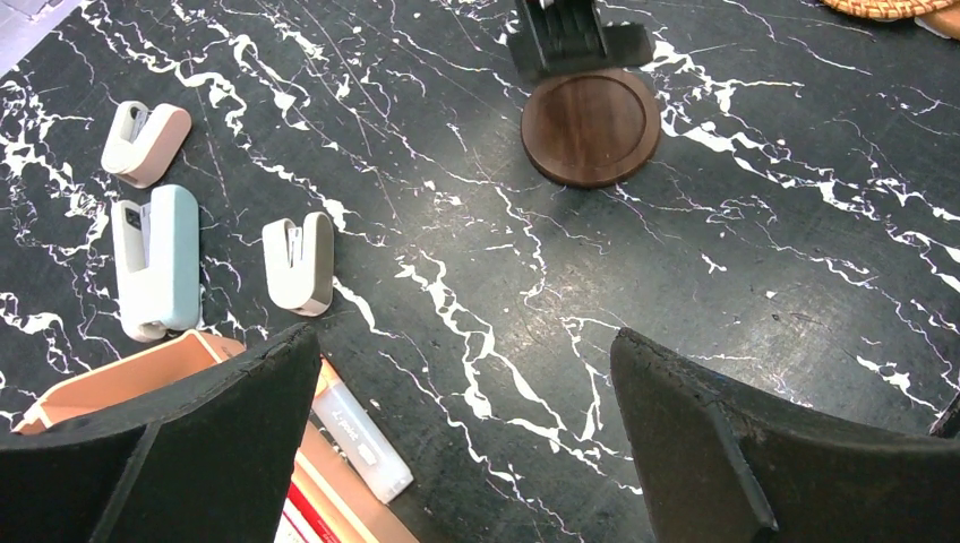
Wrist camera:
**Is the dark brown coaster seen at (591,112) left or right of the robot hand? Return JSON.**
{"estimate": "right"}

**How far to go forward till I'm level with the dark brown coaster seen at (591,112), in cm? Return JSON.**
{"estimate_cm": 20.6}

